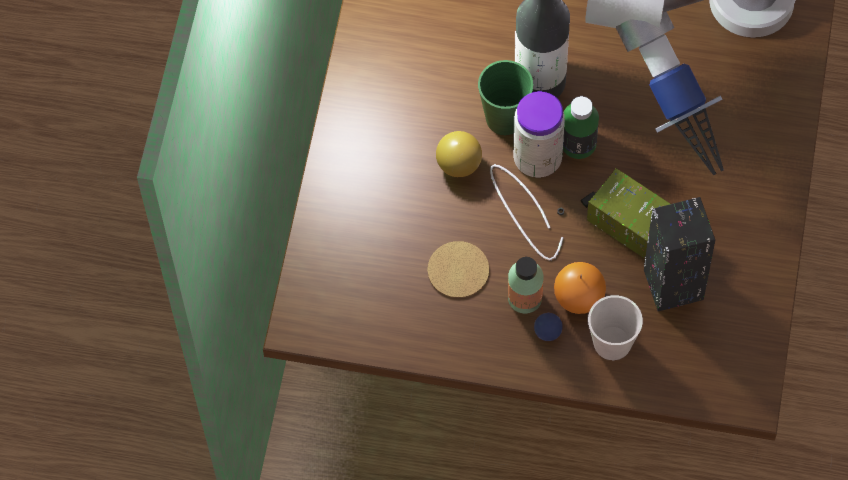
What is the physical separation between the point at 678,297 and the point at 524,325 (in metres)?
0.220

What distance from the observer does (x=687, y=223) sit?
3.470 metres

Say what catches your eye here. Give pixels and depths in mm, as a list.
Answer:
- box (624, 210): 3635 mm
- ball (548, 326): 3585 mm

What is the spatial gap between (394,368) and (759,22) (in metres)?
0.757

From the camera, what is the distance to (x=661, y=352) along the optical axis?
360.7 cm

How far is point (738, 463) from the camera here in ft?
14.669

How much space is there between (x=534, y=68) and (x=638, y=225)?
0.902 ft

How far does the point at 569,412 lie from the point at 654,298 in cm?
91.5

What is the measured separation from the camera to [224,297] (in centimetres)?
381.5

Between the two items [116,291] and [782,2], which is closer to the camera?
[782,2]

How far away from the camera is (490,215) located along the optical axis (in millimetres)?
3703

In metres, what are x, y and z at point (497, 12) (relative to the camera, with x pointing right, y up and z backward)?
(0.110, 0.340, -3.847)

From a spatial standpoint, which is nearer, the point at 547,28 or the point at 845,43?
the point at 547,28

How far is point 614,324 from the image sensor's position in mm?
3615

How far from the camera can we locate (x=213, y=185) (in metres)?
3.578

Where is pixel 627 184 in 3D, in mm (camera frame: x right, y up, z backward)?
(289, 79, -3652)

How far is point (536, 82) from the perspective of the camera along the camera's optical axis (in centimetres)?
372.4
